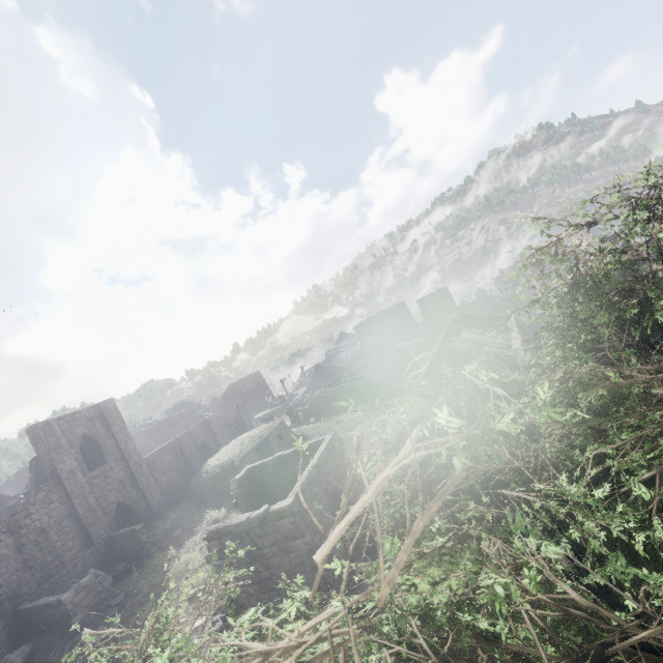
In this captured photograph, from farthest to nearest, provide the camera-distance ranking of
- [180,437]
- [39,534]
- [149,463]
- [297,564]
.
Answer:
[180,437]
[149,463]
[39,534]
[297,564]

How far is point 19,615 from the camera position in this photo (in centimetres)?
1847

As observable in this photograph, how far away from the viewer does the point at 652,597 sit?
2477 millimetres

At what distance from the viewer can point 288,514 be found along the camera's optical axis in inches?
458

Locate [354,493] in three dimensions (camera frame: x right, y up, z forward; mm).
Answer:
(1136, -7901, 16156)

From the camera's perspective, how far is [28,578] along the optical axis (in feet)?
65.5

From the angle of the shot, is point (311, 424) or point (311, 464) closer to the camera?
point (311, 464)

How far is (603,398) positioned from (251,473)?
62.3 ft

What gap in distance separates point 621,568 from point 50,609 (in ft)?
86.4

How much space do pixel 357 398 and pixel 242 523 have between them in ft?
93.8

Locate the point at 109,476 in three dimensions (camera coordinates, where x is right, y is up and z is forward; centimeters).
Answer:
(-1767, -1149, 2636)

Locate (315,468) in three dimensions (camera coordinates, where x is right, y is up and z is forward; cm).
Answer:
(-68, -584, 1410)

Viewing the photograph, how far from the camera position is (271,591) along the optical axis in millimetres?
12352

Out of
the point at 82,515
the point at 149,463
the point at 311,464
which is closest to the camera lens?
the point at 311,464

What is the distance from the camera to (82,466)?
25.1 metres

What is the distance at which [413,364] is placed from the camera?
44312 mm

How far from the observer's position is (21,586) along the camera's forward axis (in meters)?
19.6

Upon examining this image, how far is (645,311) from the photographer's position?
316 cm

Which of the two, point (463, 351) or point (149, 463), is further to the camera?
point (149, 463)

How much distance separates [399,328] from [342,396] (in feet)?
110

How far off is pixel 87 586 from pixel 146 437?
4495cm

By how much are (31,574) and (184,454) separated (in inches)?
526

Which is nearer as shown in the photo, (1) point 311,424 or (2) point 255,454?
(2) point 255,454
